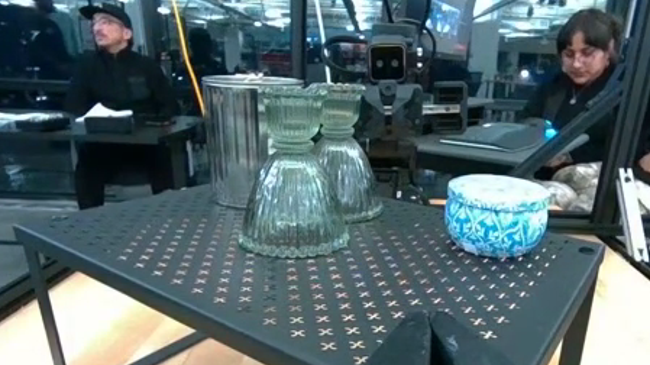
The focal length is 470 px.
How far should you strafe to line up with the silver can at pixel (236, 120), in cm? Roughly is fine. Use a full sentence.
Lining my fingers up with the silver can at pixel (236, 120) takes a sideways move of 11 centimeters left.

how far ahead of the gripper tips is the silver can at pixel (236, 120) along its axis
Give it in cm. Roughly is fine. Use a full sentence.
Projected onto the approach axis, the distance from the fingertips to the silver can at pixel (236, 120) comes to 25 centimeters.

Looking through the gripper camera, what's the vertical distance between the gripper's aim line and the silver can at pixel (236, 120), in cm? Roughly is fine. Use a full sentence.
On the wrist cam picture, the silver can at pixel (236, 120) is away from where the fingers aim, vertically, by 3 centimeters up.

